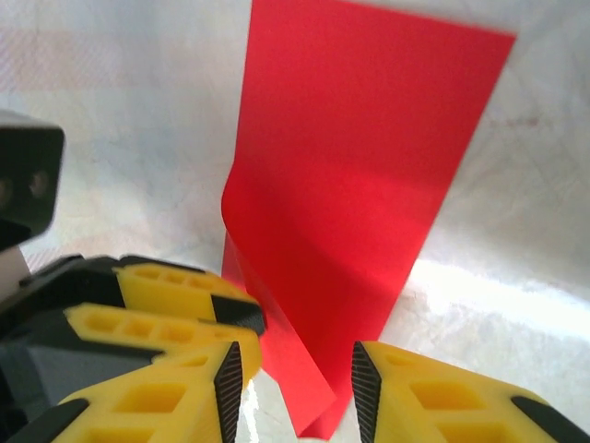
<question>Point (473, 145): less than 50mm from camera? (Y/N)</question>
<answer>N</answer>
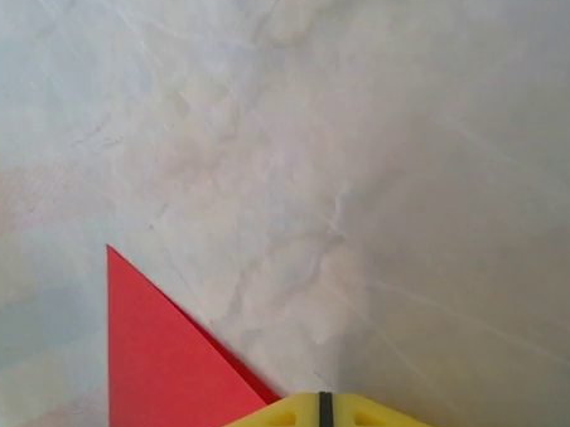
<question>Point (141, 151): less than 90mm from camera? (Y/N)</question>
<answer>N</answer>
